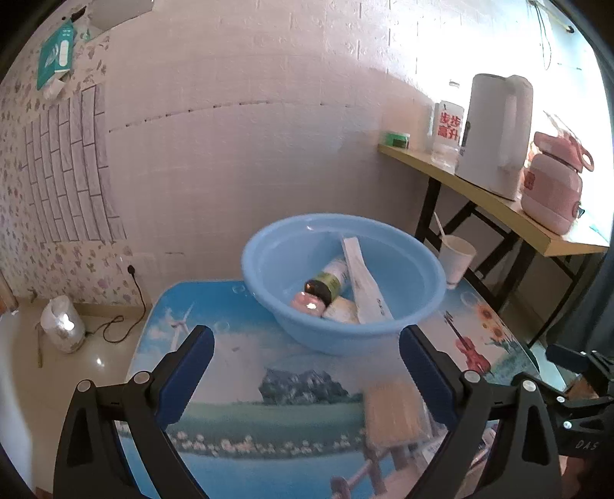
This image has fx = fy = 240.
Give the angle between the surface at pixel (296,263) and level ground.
63°.
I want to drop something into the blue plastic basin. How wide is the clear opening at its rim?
23.8 cm.
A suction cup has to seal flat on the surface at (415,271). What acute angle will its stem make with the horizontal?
21°.
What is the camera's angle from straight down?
60°.
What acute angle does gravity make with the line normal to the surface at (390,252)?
66°.
